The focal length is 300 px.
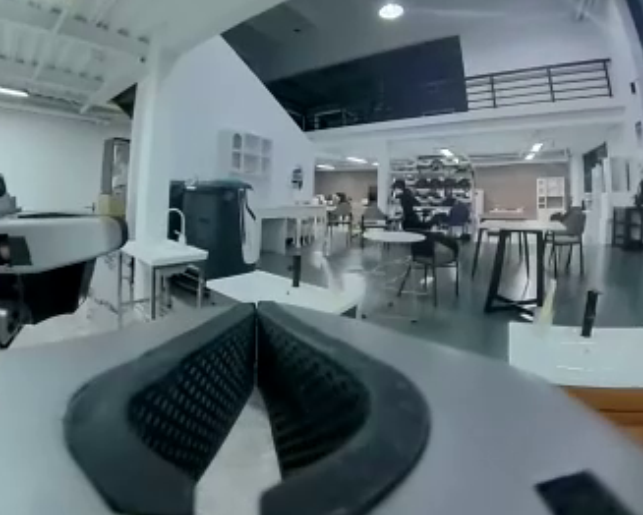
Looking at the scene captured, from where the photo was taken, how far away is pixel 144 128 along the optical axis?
231.8 centimetres

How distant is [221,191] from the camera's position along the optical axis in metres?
2.621

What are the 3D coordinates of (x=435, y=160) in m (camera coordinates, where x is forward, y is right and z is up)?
(6.847, 2.817, 2.188)

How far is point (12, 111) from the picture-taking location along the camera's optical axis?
2735 millimetres

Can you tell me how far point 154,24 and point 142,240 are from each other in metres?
2.183

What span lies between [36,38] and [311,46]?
753.5cm

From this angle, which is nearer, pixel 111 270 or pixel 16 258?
pixel 16 258

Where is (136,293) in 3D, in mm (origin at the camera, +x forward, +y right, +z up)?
(2726, -1813, -468)

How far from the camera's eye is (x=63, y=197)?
384.2 cm

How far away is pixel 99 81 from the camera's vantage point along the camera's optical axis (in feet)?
9.983

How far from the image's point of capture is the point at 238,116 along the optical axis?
13.638ft

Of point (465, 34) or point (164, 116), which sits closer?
point (164, 116)

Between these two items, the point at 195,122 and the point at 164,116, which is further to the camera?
the point at 195,122

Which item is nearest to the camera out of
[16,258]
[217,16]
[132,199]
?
[16,258]

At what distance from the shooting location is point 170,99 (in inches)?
92.19

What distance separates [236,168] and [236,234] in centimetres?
179.0

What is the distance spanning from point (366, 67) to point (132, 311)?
27.149ft

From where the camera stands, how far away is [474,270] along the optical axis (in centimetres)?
392.1

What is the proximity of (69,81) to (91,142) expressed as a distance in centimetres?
141.9

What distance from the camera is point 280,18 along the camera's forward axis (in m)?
6.323

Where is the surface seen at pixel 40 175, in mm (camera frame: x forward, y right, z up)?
(3445, -4594, 995)

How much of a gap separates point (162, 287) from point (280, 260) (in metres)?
2.167

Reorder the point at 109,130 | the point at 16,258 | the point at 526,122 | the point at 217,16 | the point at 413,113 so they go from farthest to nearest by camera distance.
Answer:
the point at 413,113
the point at 526,122
the point at 109,130
the point at 217,16
the point at 16,258
